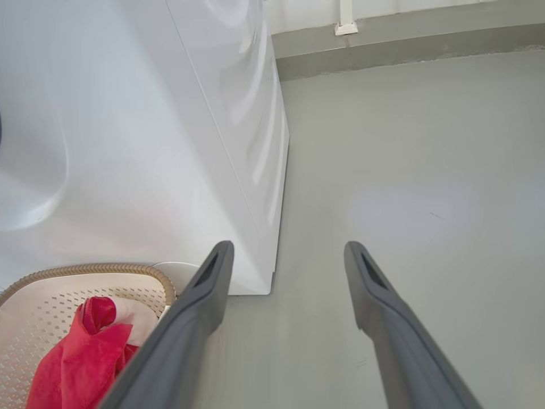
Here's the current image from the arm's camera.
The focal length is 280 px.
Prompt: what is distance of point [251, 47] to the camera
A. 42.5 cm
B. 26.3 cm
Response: A.

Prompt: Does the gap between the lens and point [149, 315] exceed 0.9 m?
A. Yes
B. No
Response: B.

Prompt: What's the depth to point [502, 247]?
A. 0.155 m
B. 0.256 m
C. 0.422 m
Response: C.

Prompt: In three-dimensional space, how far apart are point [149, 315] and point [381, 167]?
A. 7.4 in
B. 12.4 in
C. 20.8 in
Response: C.

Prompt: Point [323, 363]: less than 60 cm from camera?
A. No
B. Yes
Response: B.

